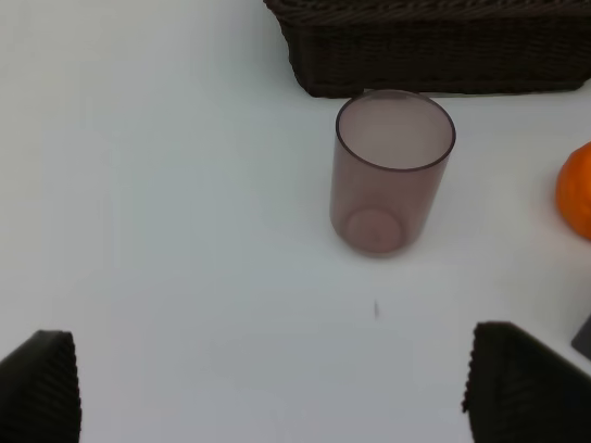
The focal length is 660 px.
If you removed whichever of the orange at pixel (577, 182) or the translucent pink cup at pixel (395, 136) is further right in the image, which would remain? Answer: the translucent pink cup
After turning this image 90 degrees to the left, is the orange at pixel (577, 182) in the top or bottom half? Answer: top
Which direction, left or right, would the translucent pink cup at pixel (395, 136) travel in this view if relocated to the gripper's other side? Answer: left
